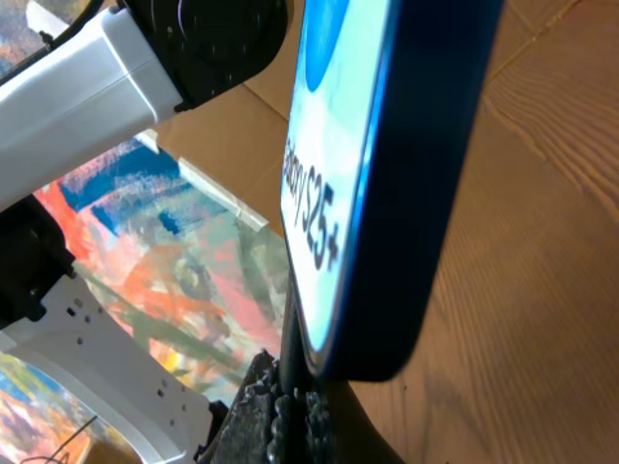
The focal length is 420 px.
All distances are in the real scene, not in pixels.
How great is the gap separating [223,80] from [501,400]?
0.34m

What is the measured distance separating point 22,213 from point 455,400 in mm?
391

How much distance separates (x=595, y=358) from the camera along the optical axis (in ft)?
1.06

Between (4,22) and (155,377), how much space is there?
787mm

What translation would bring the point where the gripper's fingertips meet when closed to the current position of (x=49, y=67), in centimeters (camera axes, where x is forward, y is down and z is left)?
(9.5, -11.3, 11.7)

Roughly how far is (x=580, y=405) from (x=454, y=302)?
6.77 inches

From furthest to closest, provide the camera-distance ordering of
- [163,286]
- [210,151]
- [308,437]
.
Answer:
[163,286] > [210,151] > [308,437]

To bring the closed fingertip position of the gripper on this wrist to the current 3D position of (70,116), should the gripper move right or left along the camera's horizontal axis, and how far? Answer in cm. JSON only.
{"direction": "left", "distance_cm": 11.4}

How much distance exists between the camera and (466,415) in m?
0.38

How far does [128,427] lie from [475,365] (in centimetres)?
31.3

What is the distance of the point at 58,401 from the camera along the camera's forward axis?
1.36 metres

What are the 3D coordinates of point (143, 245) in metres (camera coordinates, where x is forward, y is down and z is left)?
(0.976, 0.032, 0.397)

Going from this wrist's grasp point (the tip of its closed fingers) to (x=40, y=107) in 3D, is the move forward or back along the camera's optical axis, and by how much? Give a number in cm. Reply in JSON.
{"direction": "forward", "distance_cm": 10.4}

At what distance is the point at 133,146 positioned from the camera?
85.1cm

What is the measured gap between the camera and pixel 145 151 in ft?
2.81

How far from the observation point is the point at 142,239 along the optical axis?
0.97 m

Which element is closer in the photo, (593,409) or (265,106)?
(593,409)

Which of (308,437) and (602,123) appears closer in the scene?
(308,437)

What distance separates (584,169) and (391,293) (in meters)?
0.49

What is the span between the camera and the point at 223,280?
3.356 feet

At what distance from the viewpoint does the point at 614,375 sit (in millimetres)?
307

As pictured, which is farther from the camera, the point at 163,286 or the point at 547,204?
the point at 163,286

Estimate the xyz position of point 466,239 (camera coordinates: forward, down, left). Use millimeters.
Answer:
(525, 9, -191)

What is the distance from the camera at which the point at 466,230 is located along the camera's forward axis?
0.54 meters

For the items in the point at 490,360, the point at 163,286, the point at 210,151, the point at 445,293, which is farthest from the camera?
the point at 163,286

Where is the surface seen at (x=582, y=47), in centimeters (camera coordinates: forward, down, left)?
(58.5, -25.1, -36.8)

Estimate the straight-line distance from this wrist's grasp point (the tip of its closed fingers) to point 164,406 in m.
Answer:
0.31
